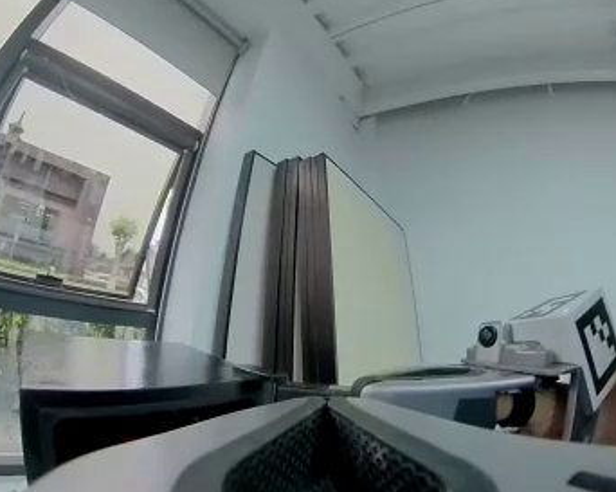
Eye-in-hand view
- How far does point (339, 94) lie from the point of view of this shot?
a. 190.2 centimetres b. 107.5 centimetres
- a.
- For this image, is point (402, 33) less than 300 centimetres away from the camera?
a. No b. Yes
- b.
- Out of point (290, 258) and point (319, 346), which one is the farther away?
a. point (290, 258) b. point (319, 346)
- a.
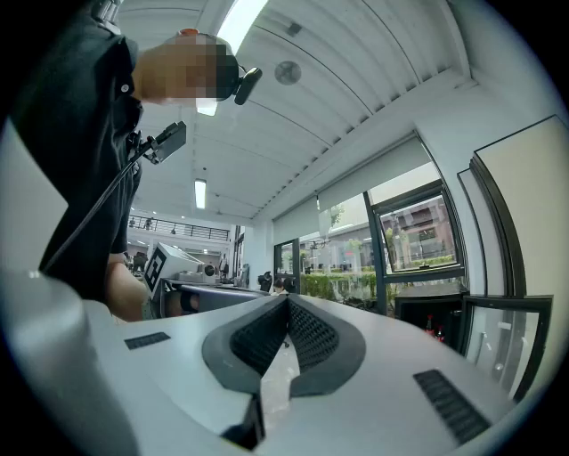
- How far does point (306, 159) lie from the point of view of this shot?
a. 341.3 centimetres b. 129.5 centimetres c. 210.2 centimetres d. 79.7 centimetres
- c.
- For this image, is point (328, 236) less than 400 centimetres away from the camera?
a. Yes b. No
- a.
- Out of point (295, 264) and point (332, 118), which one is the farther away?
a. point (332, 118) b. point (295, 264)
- b.
